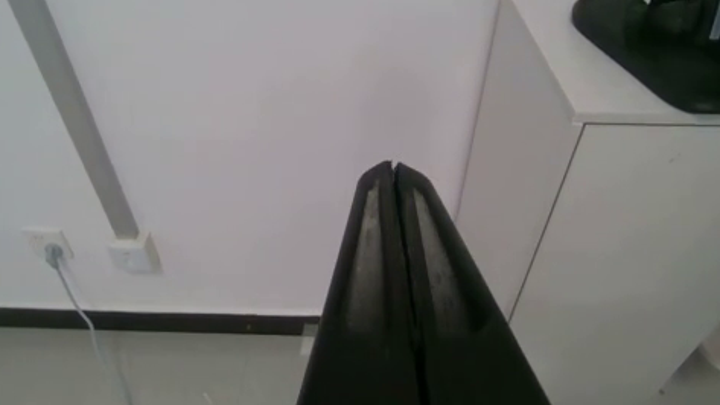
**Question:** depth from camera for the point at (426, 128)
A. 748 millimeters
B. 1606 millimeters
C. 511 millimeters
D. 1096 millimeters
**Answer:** A

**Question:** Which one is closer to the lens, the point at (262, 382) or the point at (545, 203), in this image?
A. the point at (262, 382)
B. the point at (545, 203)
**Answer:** B

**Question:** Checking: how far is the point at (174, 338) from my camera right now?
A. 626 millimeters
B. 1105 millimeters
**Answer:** B

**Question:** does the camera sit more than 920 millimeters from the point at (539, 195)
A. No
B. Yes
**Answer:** A

